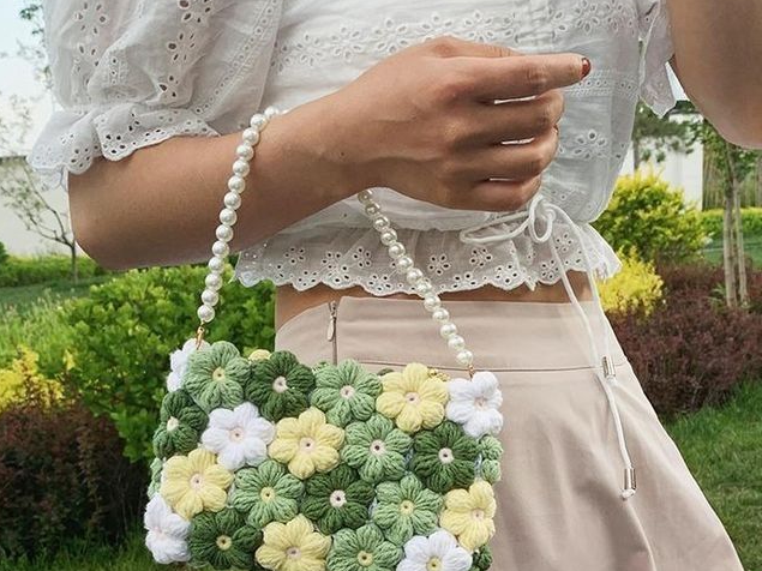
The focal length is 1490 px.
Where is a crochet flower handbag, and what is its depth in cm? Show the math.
Pixel: (325, 452)
Edge pixels: (171, 373), (491, 535)
Size in the image = sqrt((491 - 171)^2 + (535 - 373)^2) = 359 px
Real size: about 22.0 cm
Distance from the camera = focal length * real size / size in the image = 1490 * 22.0 / 359 = 91.3 cm
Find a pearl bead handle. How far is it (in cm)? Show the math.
Pixel: (370, 211)
Edge pixels: (223, 199), (473, 355)
Size in the image = sqrt((473 - 223)^2 + (355 - 199)^2) = 295 px
Real size: about 18.6 cm
Distance from the camera = focal length * real size / size in the image = 1490 * 18.6 / 295 = 93.9 cm
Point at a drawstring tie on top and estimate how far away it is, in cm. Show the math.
Pixel: (546, 236)
Edge pixels: (525, 208), (635, 491)
Size in the image = sqrt((635 - 525)^2 + (491 - 208)^2) = 304 px
Real size: about 20.4 cm
Distance from the camera = focal length * real size / size in the image = 1490 * 20.4 / 304 = 100.0 cm
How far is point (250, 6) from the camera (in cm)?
96.1
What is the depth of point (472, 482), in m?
0.908
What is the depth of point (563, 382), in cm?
100.8
